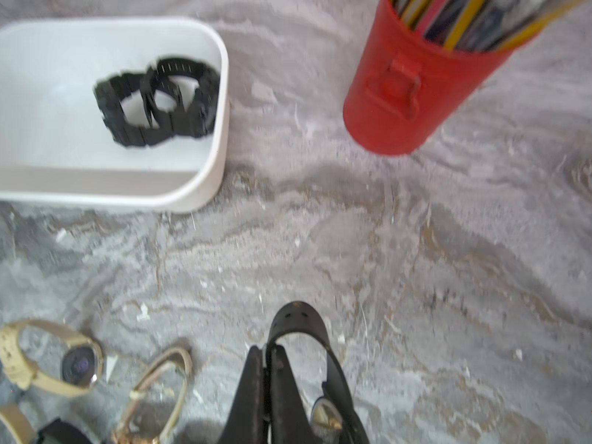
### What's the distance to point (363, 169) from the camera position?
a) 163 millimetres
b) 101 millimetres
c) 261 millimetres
c

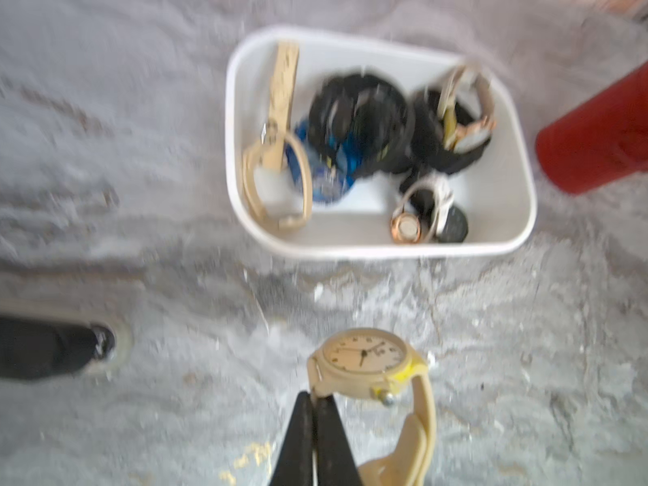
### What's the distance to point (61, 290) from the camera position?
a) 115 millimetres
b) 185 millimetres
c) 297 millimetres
b

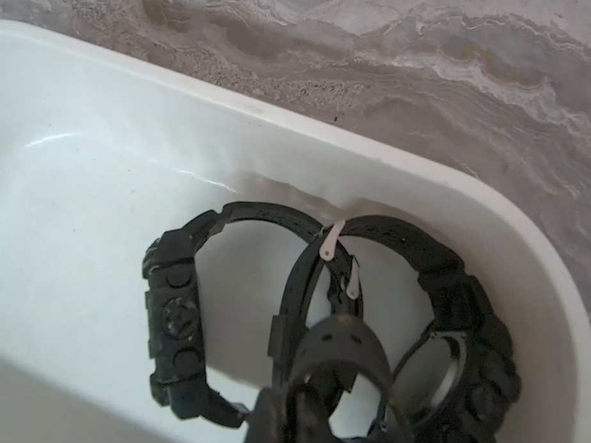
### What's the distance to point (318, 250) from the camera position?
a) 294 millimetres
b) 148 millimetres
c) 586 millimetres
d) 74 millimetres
b

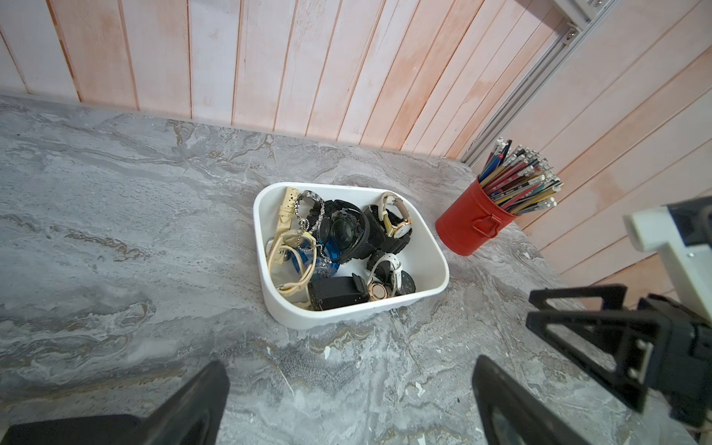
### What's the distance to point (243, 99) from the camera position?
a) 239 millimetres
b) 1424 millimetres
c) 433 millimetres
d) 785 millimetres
c

